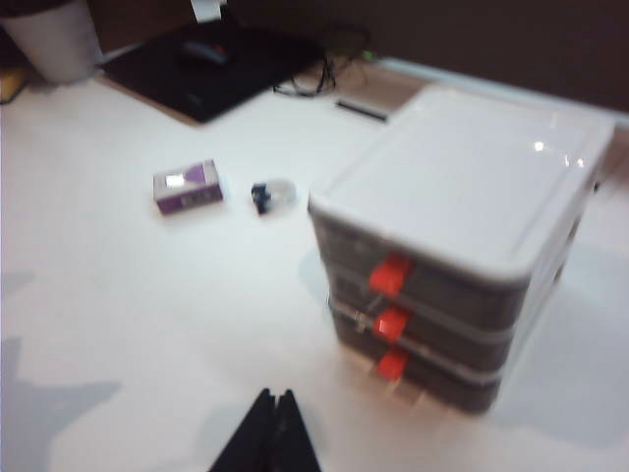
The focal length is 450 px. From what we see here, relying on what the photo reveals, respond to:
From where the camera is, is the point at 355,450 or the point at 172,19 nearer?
the point at 355,450

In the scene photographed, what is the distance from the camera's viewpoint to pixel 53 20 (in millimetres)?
818

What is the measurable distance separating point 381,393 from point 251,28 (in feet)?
2.73

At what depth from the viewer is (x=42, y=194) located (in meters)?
0.61

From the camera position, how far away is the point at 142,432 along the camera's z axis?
1.099 ft

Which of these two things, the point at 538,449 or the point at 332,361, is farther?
the point at 332,361

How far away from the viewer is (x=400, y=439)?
0.30m

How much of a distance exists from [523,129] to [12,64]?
104.8 cm

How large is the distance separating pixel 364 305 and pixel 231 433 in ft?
0.44

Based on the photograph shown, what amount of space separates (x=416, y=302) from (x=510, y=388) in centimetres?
11.5

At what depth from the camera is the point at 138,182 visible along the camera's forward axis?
23.61 inches

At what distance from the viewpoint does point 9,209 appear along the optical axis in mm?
597

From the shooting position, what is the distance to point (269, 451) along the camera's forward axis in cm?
8.8

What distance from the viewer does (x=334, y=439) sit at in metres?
0.31

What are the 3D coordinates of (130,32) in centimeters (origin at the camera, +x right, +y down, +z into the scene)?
(-41.0, -43.5, 97.0)

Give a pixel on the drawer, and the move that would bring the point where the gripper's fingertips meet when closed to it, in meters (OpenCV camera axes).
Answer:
[462,188], offset (0.089, -0.063, 0.157)

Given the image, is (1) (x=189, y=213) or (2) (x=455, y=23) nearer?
(1) (x=189, y=213)

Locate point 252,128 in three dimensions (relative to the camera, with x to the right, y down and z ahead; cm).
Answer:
(-10.1, -15.8, 66.4)
